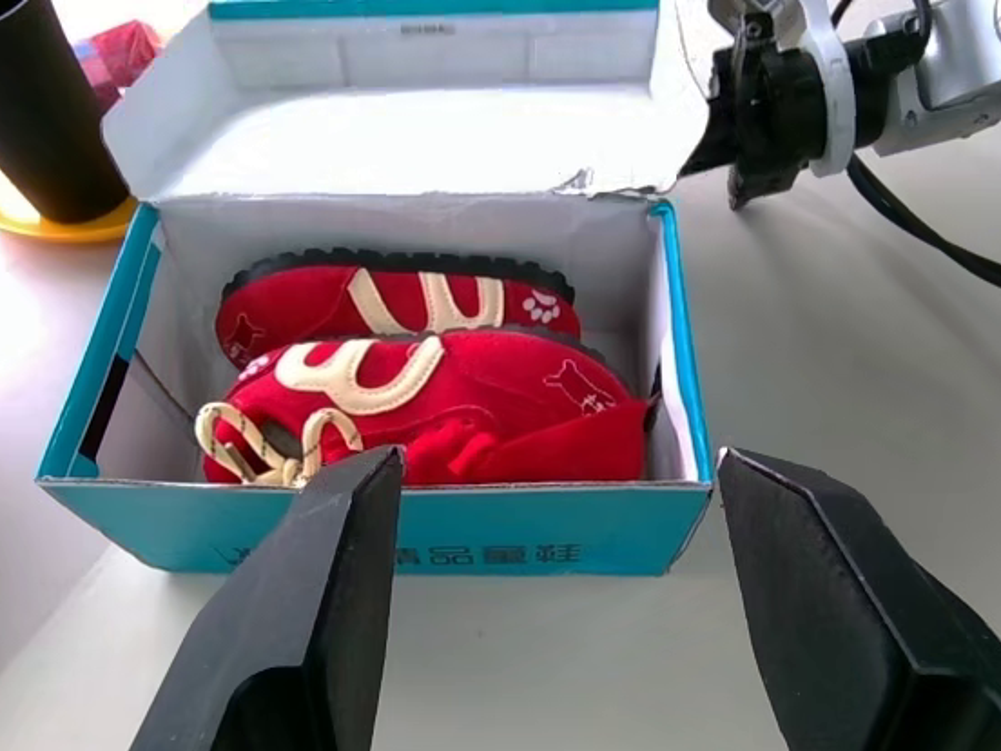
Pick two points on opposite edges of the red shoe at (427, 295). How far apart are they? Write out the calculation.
Physical span ≈ 14.2 cm
Edge pixels: (218, 314), (567, 284)
Span in pixels = √((567 - 218)² + (314 - 284)²) = 350 px
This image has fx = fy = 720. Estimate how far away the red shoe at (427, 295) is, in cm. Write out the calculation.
Distance = focal length · physical span / span in pixels = 720 · 14.2 / 350 = 29.2 cm
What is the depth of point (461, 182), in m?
0.29
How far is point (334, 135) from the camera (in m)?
0.32
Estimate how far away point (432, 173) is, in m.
0.30
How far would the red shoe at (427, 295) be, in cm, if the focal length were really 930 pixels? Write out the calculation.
Distance = focal length · physical span / span in pixels = 930 · 14.2 / 350 = 37.7 cm
